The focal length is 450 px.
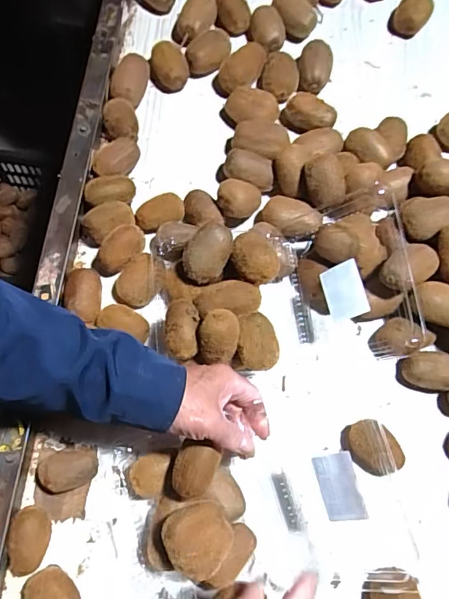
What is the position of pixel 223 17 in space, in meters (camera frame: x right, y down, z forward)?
(-0.003, -0.410, 0.714)

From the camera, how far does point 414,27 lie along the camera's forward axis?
78.9cm

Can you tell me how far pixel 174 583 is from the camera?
1.397 ft

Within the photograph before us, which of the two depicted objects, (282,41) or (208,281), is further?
(282,41)

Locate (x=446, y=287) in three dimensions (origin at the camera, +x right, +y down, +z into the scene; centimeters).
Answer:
(24.4, -1.1, 51.6)

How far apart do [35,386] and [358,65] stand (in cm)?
69.1

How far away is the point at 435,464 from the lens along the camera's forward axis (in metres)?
0.506

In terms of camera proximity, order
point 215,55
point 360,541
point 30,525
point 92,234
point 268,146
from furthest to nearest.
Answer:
point 215,55
point 268,146
point 92,234
point 360,541
point 30,525

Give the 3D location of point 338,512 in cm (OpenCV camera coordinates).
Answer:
(10.1, 19.0, 39.3)

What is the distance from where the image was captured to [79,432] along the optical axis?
46.8 centimetres

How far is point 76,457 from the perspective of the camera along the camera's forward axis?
432 mm

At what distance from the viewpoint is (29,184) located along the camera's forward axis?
129.5 cm

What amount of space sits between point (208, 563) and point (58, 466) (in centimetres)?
17.0

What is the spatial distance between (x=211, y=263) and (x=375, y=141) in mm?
299

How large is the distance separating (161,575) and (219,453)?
14.4cm

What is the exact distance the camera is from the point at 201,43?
0.669m

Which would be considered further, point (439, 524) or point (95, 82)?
point (95, 82)

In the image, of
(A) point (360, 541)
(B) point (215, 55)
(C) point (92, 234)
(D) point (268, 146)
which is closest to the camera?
(A) point (360, 541)

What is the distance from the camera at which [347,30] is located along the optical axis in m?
0.789

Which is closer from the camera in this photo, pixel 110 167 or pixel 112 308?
pixel 112 308

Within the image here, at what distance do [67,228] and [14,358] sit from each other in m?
0.230

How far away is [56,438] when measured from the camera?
18.21 inches

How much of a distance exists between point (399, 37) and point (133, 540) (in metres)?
0.840
